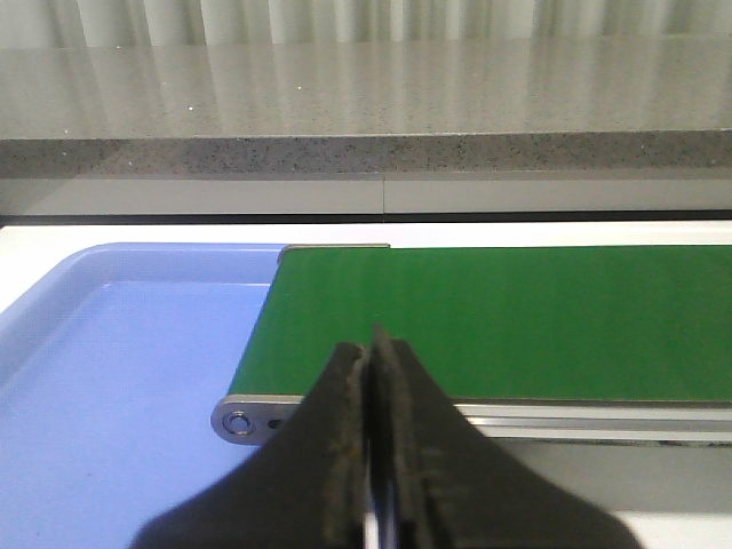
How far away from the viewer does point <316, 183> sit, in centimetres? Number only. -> 57.9
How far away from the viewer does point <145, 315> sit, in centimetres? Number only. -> 44.9
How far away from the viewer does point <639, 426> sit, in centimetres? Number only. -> 25.6
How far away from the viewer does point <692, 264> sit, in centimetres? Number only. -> 35.6
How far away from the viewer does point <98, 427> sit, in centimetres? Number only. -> 34.6
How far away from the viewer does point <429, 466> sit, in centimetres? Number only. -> 7.0
